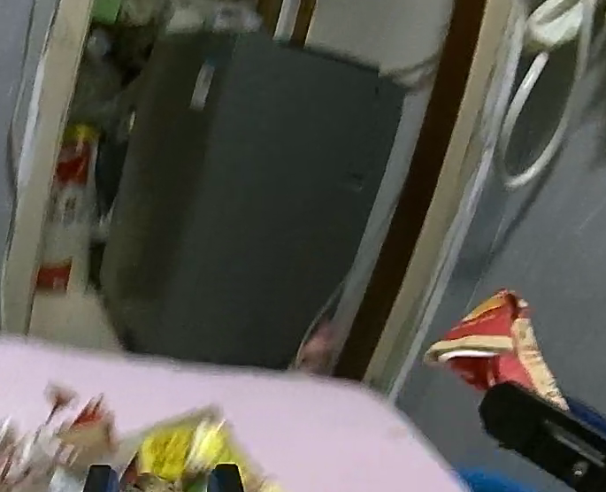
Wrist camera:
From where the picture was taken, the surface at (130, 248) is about 139 centimeters away.
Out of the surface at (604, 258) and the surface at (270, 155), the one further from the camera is the surface at (270, 155).
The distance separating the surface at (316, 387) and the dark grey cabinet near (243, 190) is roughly 82 centimeters.
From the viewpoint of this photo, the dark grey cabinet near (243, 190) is 117 centimeters away.
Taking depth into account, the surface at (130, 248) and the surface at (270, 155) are 48 centimeters apart.
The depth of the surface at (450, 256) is 101 centimeters.
